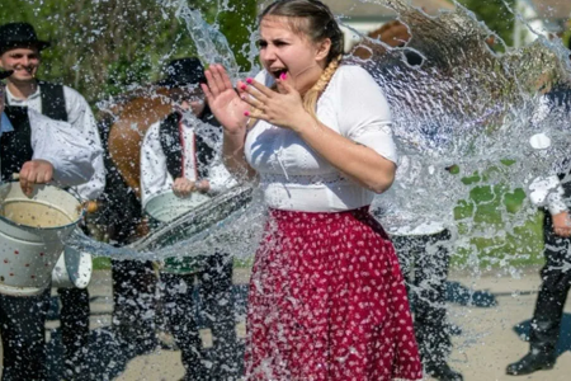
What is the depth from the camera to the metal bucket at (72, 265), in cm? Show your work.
Opposite edges: (71, 246), (71, 288)
Real size across the line of sight ≈ 20.1 cm
Size in the image = 288 - 246 = 42 px
Focal length ≈ 1050 px
Distance from the camera = focal length × real size / size in the image = 1050 × 20.1 / 42 = 502.5 cm
